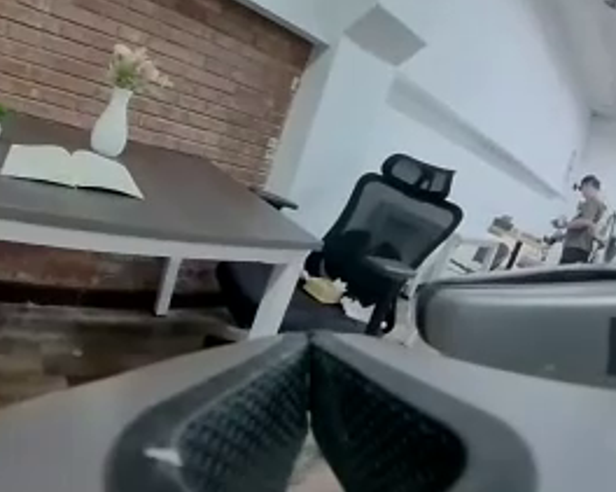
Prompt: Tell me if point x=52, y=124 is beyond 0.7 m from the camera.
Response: Yes

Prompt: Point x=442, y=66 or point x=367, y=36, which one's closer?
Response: Point x=367, y=36

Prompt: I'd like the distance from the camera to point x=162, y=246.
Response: 0.659 m

